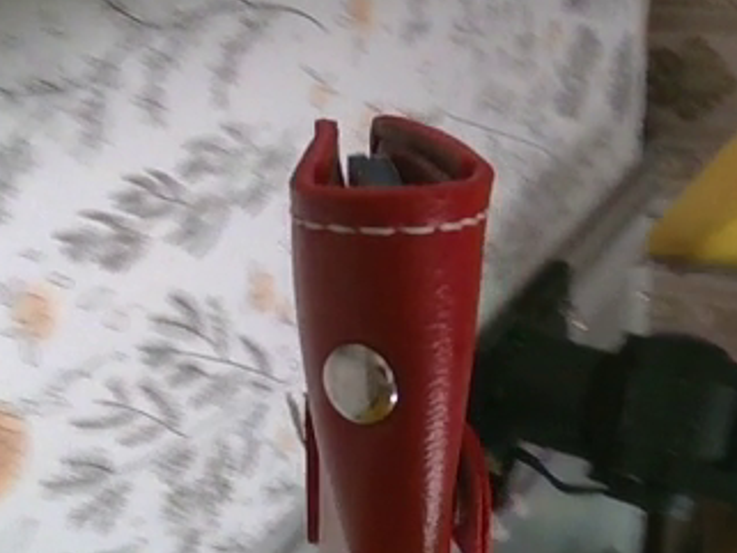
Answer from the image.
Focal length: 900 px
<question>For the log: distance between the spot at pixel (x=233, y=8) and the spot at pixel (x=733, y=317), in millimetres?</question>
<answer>586 millimetres.</answer>
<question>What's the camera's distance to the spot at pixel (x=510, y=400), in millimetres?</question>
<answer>489 millimetres.</answer>
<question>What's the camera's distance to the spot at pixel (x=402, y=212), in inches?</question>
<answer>2.7 inches.</answer>
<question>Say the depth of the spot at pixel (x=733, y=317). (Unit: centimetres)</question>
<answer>74.3 centimetres.</answer>
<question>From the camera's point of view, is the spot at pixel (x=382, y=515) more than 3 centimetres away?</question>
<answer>Yes.</answer>
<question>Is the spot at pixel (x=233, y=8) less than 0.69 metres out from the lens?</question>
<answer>Yes.</answer>
